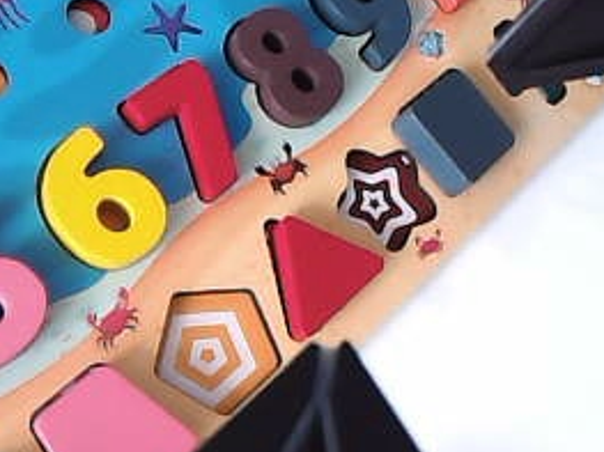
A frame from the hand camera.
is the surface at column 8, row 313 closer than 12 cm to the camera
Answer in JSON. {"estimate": false}
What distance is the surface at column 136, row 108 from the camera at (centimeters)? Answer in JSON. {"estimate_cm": 32.6}
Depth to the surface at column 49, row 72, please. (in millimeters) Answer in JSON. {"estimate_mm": 323}
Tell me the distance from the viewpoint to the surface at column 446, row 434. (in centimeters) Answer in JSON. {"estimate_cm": 32.1}
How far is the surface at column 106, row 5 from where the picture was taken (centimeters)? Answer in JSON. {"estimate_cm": 33.6}
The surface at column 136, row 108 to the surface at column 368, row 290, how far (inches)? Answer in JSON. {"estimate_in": 3.6}
